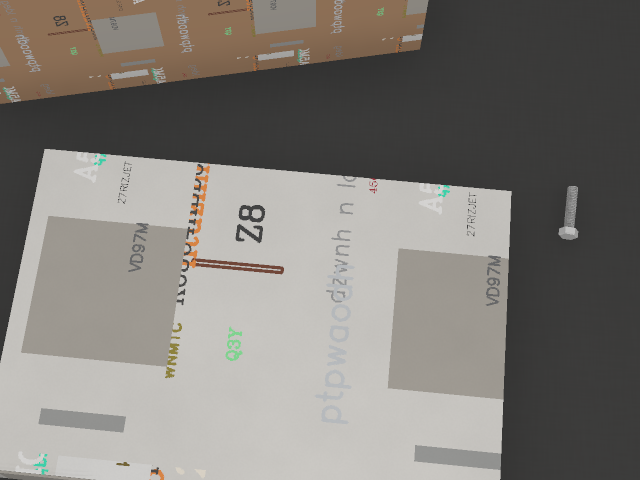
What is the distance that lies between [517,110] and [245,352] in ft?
0.600

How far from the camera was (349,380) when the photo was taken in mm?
461

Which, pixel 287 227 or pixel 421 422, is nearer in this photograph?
pixel 421 422

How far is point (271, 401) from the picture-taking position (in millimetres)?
458

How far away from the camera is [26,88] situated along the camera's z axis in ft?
1.695

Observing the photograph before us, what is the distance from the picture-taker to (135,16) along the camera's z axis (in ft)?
1.552

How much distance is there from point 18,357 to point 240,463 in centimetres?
10.8

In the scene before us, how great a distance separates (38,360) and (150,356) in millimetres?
49

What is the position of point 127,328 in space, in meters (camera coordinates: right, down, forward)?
(-0.084, 0.039, 0.469)

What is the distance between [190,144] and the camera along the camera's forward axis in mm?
520

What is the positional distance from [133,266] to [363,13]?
0.158 m

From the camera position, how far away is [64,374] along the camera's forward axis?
461 mm

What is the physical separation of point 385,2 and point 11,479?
27.1 centimetres

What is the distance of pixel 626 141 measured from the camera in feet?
1.710

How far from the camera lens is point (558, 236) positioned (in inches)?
19.83

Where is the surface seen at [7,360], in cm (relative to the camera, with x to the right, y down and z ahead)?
(-13.6, 5.2, 46.4)

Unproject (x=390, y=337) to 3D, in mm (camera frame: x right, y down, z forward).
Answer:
(31, 43, 468)

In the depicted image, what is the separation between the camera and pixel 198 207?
1.604ft

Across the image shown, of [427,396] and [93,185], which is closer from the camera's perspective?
[427,396]

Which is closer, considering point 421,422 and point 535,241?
point 421,422

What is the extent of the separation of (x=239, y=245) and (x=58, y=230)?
83mm
